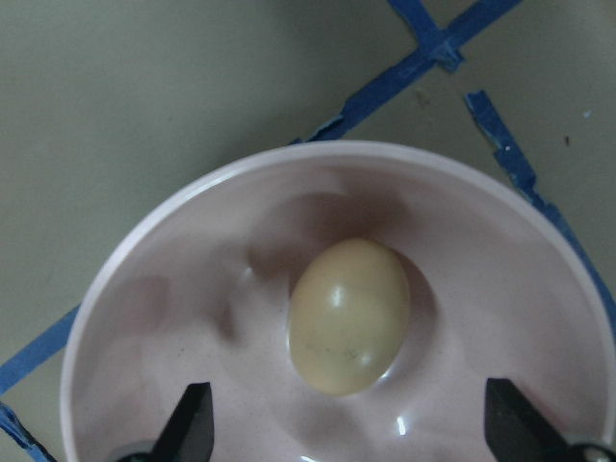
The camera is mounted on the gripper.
Operator: Can you estimate how wide the egg actually is?
Robot: About 4.1 cm across.
Operator: distance from camera to the egg?
Robot: I'd estimate 14.8 cm.
